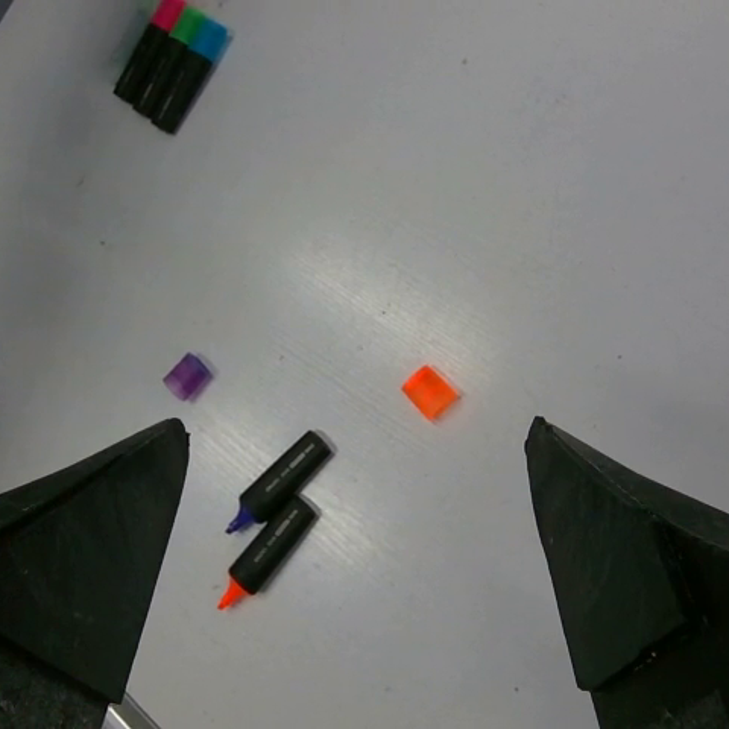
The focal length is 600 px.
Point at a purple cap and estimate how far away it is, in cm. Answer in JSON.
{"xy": [186, 380], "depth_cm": 47.2}
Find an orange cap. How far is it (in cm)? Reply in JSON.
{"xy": [429, 391], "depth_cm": 41.5}
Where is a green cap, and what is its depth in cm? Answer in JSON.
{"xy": [186, 29], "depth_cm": 53.3}
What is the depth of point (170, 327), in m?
0.500
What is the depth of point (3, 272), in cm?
56.7
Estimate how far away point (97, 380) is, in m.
0.513
